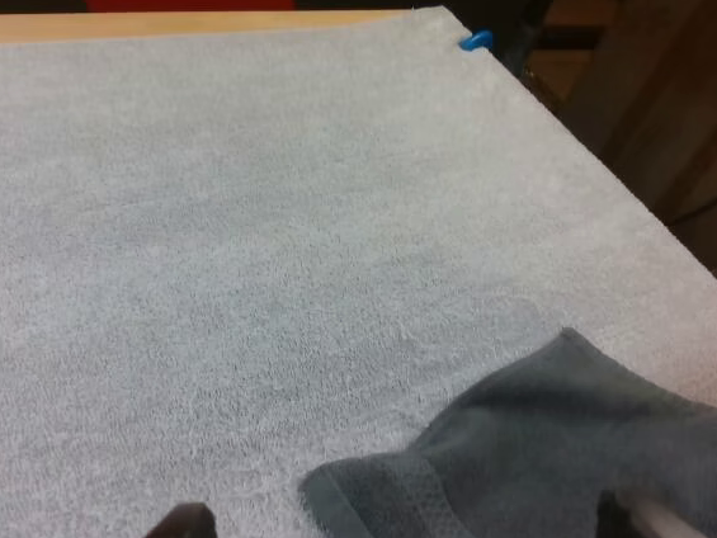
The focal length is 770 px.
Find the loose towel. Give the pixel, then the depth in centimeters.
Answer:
[541, 471], 34.4 centimeters

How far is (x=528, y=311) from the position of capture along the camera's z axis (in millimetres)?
413

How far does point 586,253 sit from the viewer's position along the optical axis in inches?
18.13

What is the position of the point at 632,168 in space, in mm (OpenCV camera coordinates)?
(290, -107, 822)

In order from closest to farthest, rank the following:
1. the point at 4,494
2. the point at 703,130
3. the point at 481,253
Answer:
the point at 4,494 → the point at 481,253 → the point at 703,130

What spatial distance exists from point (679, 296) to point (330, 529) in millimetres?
268

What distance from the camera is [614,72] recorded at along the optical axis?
83.6cm

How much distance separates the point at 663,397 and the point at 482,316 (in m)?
0.10

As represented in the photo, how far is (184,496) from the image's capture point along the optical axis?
298mm

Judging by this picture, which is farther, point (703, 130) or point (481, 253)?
point (703, 130)

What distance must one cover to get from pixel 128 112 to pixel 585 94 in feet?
1.99

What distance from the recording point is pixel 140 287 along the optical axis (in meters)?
0.35

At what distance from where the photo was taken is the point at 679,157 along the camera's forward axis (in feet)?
2.52

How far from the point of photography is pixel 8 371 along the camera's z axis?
309mm

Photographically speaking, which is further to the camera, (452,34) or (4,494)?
(452,34)

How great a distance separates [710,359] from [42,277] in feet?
1.14

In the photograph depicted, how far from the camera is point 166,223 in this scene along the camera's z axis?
0.38 m

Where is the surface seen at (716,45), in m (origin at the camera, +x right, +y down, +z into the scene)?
(0.329, -0.206, 0.718)
